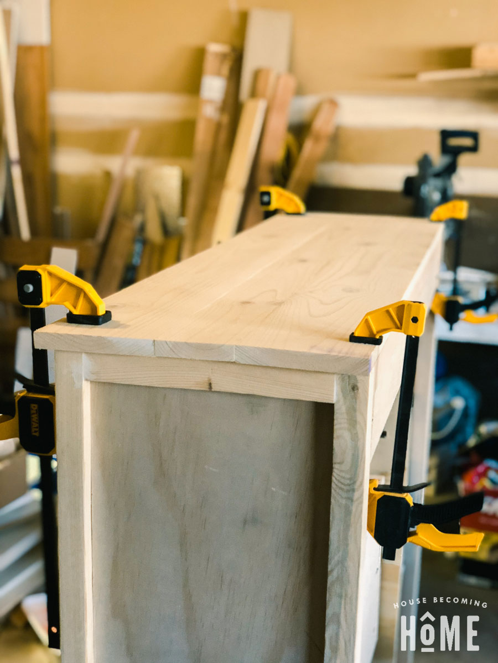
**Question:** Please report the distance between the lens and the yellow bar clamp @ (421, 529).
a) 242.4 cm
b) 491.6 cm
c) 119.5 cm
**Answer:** c

